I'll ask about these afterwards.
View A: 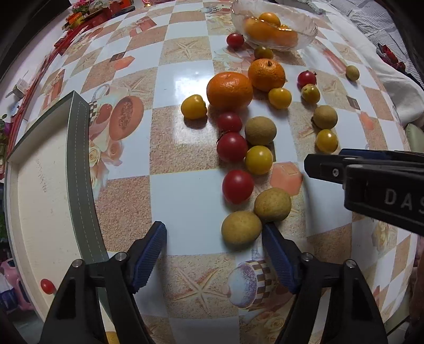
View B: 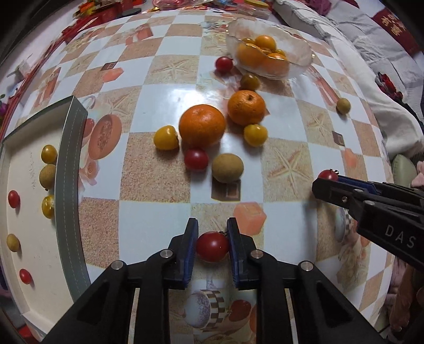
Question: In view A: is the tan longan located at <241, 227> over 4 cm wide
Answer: No

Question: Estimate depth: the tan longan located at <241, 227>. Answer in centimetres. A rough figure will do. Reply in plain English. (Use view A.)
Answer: The distance between the camera and the tan longan located at <241, 227> comes out to 10 cm.

